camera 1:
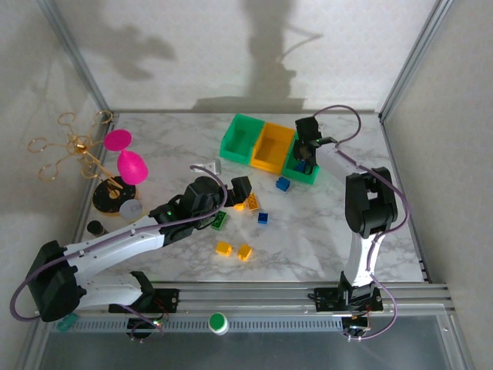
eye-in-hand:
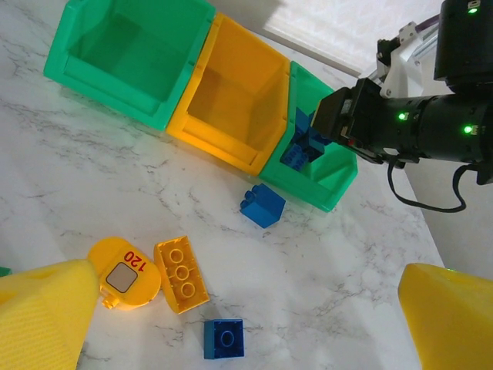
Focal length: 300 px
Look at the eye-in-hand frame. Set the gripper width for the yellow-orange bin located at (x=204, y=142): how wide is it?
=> From the image, the width of the yellow-orange bin located at (x=204, y=142) is estimated at 12.2 cm.
